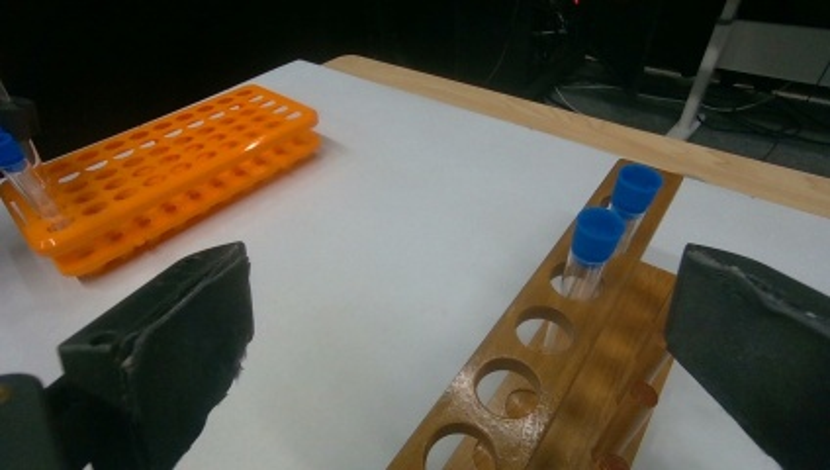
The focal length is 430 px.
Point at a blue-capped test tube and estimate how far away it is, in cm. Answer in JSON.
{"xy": [598, 232], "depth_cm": 14.7}
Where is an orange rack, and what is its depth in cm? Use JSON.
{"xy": [134, 187], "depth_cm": 33.0}
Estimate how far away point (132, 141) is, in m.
0.384
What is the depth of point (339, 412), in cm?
23.4
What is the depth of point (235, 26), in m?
1.166
